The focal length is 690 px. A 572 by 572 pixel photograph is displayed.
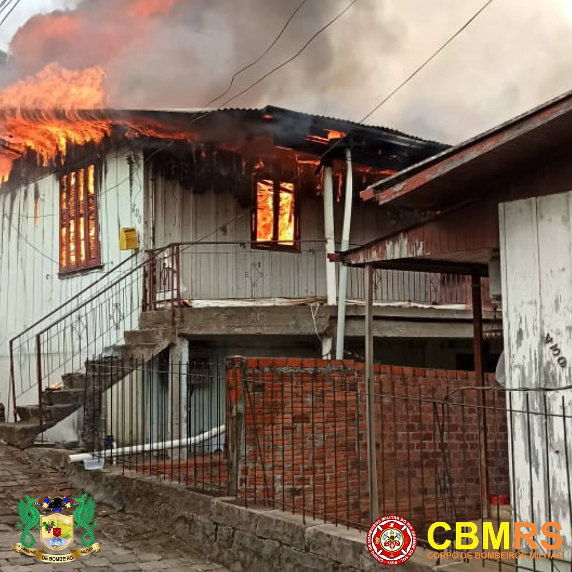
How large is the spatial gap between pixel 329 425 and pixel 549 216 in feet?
10.8

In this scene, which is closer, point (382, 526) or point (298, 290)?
point (382, 526)

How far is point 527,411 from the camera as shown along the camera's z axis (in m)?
4.30

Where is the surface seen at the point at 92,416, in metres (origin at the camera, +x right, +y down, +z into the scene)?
(-2.52, 1.71, 9.05)

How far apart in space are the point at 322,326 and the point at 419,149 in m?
3.57

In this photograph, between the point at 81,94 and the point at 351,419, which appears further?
the point at 81,94

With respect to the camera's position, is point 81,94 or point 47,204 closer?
point 81,94

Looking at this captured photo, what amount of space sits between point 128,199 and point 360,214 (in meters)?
4.36

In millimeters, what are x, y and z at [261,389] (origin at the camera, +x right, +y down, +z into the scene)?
(-232, 1003, 6707)

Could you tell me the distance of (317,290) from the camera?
1232 centimetres

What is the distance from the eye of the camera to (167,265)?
11047 millimetres

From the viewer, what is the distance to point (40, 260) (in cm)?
1373

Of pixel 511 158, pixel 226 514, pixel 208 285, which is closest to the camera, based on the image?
pixel 511 158

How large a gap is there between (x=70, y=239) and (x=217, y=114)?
4.43m

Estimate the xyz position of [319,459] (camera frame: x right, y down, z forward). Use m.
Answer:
(0.33, 1.70, 6.81)

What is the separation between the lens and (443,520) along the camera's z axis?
25.1ft

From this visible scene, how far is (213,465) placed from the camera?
7816mm

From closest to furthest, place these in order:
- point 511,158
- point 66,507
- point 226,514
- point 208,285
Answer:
point 511,158 → point 226,514 → point 66,507 → point 208,285

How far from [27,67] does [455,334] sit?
8.54m

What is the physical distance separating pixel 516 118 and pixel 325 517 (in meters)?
3.33

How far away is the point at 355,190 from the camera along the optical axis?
509 inches

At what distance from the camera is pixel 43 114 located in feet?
37.7

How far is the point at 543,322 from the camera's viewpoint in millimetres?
4473
